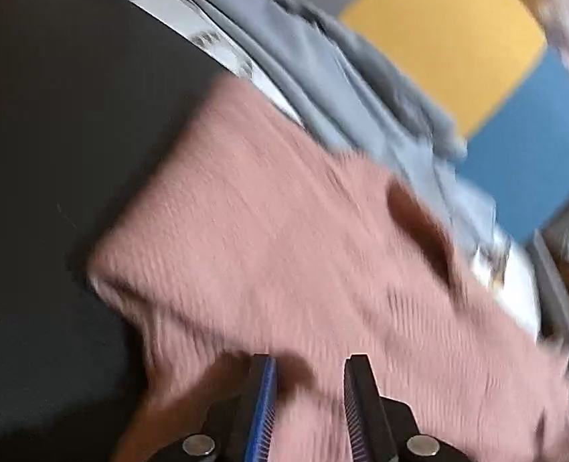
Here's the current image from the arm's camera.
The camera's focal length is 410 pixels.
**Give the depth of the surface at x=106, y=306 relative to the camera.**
About 13.2 cm

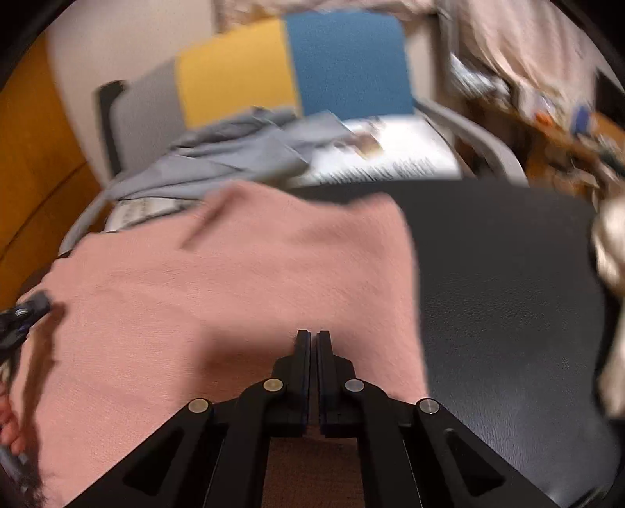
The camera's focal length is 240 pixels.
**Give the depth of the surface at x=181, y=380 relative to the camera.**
About 11.7 cm

